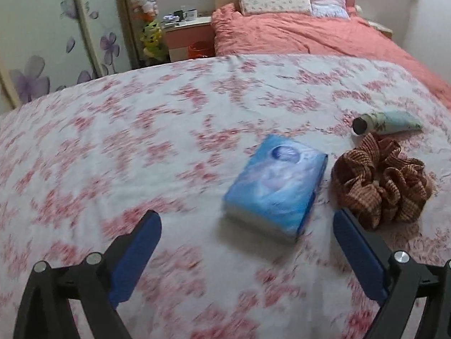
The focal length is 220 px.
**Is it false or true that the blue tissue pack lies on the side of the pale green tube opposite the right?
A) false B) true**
B

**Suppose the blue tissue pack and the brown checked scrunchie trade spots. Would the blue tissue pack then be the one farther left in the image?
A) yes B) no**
B

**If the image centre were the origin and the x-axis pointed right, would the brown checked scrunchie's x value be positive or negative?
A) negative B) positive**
B

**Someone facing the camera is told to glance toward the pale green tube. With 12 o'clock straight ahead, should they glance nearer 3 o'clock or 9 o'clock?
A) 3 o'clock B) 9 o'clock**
B

